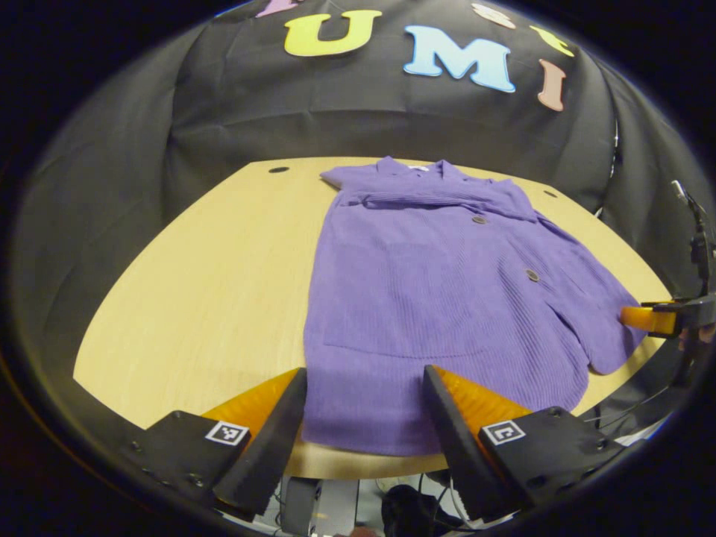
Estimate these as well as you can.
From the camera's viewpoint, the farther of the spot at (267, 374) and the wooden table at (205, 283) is the wooden table at (205, 283).
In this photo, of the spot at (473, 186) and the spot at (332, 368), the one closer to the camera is the spot at (332, 368).
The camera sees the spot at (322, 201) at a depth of 420 mm.
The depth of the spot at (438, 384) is 115 mm.
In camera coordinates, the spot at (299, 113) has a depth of 651 mm.
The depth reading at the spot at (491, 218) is 361 mm.
